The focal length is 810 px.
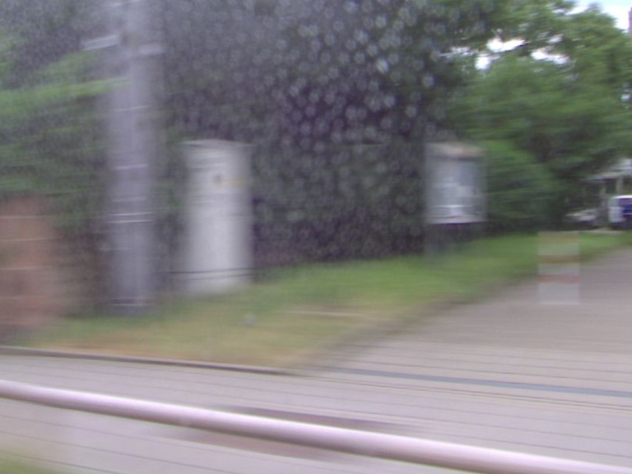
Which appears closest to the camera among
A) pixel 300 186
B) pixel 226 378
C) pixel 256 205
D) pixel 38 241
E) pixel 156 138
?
pixel 226 378

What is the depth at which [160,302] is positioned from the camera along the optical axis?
1037 centimetres

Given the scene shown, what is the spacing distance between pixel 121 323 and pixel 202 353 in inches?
71.5

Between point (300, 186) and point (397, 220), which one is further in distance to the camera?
point (397, 220)

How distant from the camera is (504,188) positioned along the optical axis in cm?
2392

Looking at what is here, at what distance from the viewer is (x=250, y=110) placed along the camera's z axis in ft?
37.6

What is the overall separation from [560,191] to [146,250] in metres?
21.0

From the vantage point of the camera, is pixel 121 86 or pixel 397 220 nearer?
pixel 121 86

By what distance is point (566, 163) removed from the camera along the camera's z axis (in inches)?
1102

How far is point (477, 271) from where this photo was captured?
12877 mm

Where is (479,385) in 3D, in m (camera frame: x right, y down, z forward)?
(1.28, 1.14, 6.64)

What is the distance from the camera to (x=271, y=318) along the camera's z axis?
9.04 m

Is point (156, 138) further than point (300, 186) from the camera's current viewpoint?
No

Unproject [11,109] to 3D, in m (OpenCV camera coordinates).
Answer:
(-3.45, -1.39, 8.82)

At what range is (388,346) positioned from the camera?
818 cm

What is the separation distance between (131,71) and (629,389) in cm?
612

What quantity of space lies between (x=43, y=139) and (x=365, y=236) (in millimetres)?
8842

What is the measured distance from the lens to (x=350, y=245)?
15.5m

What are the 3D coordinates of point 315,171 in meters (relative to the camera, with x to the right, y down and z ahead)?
(-0.04, -1.08, 13.96)

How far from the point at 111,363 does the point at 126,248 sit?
2.02 metres

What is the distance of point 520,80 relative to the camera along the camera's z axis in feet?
97.4

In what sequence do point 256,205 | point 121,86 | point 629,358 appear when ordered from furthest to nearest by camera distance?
point 256,205 → point 121,86 → point 629,358

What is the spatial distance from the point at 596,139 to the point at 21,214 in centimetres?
2450
